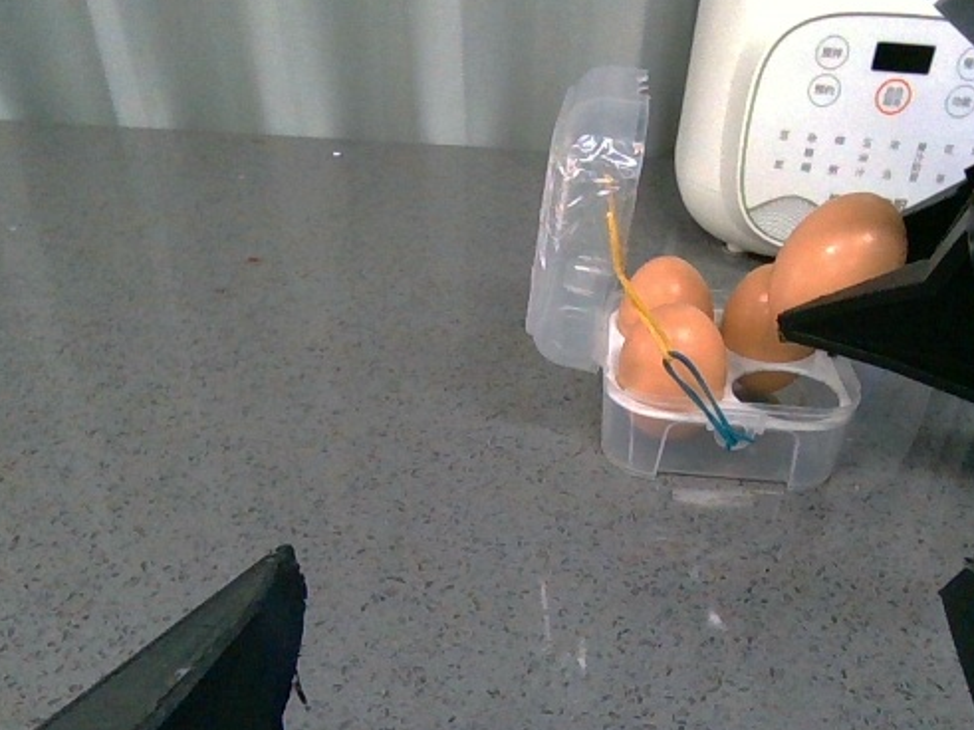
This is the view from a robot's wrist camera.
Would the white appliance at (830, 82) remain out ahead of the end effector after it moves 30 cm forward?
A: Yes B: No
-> A
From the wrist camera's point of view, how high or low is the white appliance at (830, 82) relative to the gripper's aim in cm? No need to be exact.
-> up: 1 cm
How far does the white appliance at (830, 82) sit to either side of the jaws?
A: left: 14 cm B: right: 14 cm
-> B
